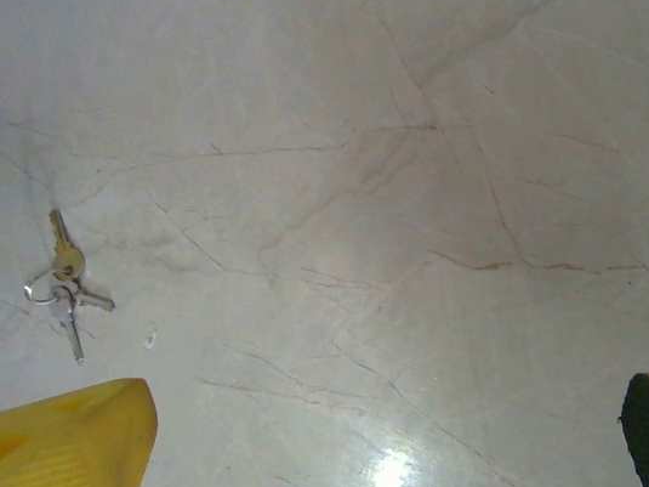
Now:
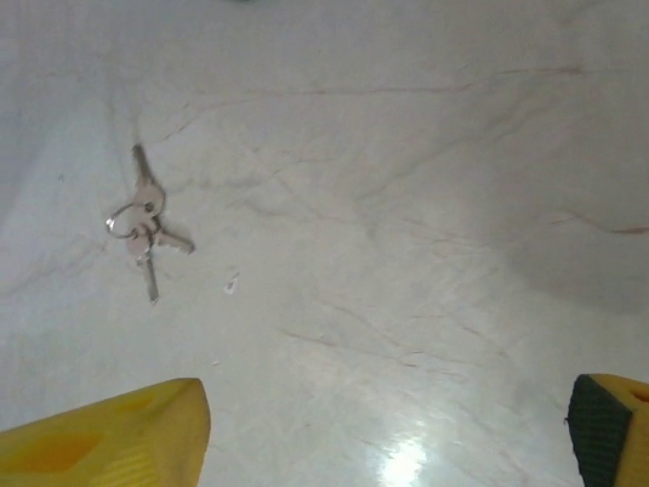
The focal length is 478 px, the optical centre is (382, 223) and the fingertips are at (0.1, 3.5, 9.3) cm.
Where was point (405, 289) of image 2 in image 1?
[305, 332]
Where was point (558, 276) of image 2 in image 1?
[432, 311]
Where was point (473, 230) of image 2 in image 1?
[359, 274]
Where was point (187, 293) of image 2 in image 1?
[110, 350]
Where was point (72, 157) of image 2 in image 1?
out of view
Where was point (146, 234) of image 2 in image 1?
[68, 296]
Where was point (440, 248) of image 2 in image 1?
[332, 292]
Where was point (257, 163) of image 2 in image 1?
[167, 222]
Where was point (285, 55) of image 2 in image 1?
[186, 120]
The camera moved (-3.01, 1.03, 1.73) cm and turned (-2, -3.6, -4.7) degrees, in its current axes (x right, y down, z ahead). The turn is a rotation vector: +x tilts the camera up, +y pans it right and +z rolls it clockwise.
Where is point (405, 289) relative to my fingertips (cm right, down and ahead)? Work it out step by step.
Same point in image 1: (305, 332)
Lens distortion: small
Without the rotation = (305, 332) rotated by (2, 3.6, 4.7) degrees = (328, 308)
Disparity in x = 328 - 405 = -77 px
Pixels from centre = 328 - 382 = -54 px
Depth = (focal length * move right - pixels from centre * move ahead) / disparity = (478 * (-3.01) - (-54) * 1.73) / (-77) = (-1438.78 - (-93.42)) / (-77) = -1345.36 / (-77) = 17.5 cm
Right of the camera = (x - centre x) * depth / focal length = (405 - 382) * 17.5 / 478 = 0.8 cm
Down from the camera = (y - centre y) * depth / focal length = (289 - 223) * 17.5 / 478 = 2.4 cm
From the fingertips = (right, down, depth) - fingertips = (0.8, 2.4, 17.5) - (0.1, 3.5, 9.3) = (0.7, -1.1, 8.2) cm
Would the fingertips close on that exact spot? no
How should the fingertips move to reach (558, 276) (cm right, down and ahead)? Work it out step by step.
Same point in image 1: (432, 311)
Lens distortion: small
Without the rotation = (432, 311) rotated by (2, 3.6, 4.7) degrees = (455, 300)
Disparity in x = 455 - 558 = -103 px
Pixels from centre = 455 - 382 = 73 px
Depth = (focal length * move right - pixels from centre * move ahead) / disparity = (478 * (-3.01) - 73 * 1.73) / (-103) = (-1438.78 - 126.29) / (-103) = -1565.07 / (-103) = 15.2 cm
Right of the camera = (x - centre x) * depth / focal length = (558 - 382) * 15.2 / 478 = 5.6 cm
Down from the camera = (y - centre y) * depth / focal length = (276 - 223) * 15.2 / 478 = 1.7 cm
From the fingertips = (right, down, depth) - fingertips = (5.6, 1.7, 15.2) - (0.1, 3.5, 9.3) = (5.5, -1.8, 5.9) cm
Would the fingertips close on that exact spot? no
